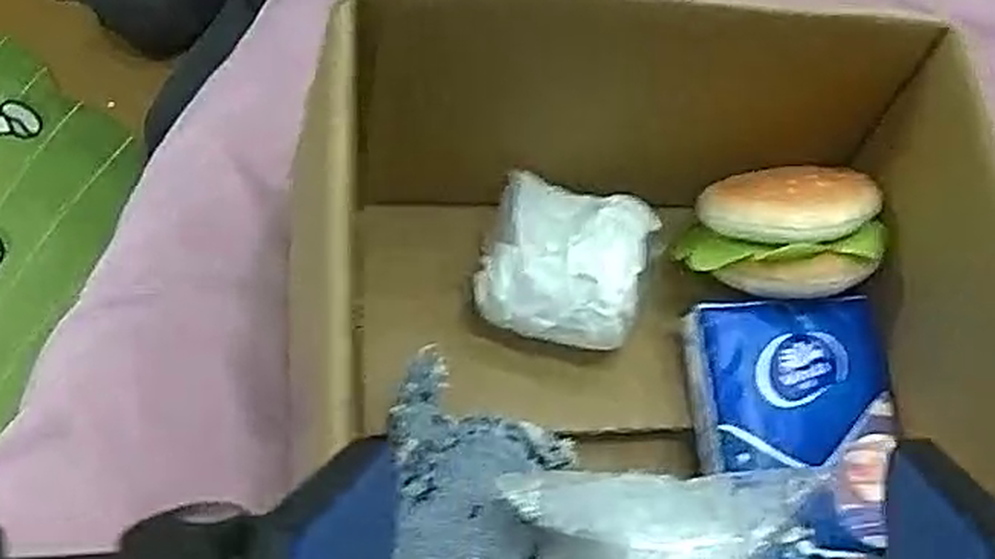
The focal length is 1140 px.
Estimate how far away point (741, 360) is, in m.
0.286
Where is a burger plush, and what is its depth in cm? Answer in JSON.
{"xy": [796, 229], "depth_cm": 28.5}
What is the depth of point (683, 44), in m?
0.273
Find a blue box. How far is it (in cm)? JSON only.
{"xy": [788, 381], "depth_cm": 28.4}
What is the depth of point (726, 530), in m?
0.242
